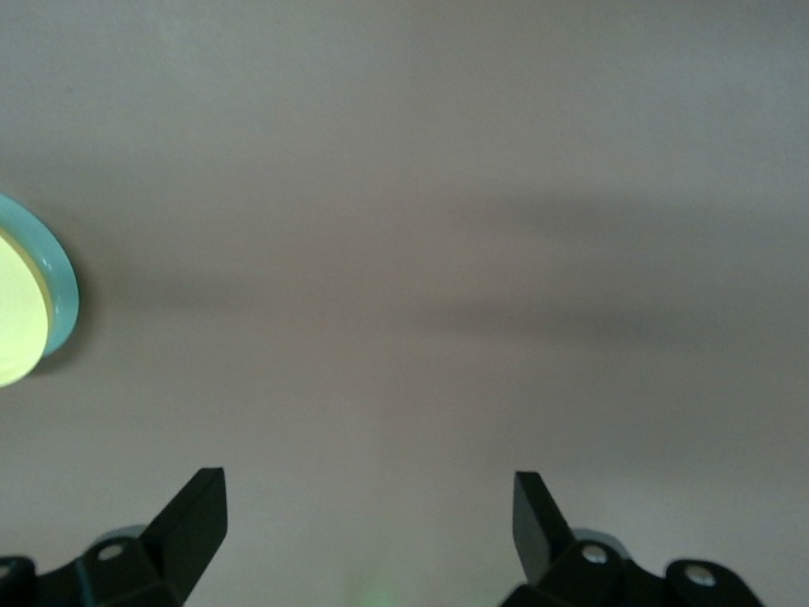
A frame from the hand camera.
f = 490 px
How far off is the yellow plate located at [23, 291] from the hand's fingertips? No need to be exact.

Approximately 16 inches.

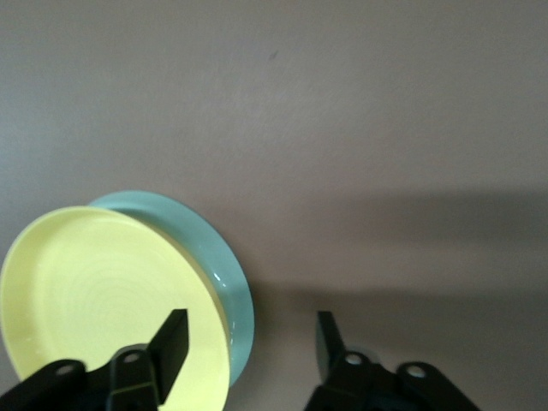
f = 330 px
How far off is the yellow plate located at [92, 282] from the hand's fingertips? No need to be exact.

Approximately 6 inches.

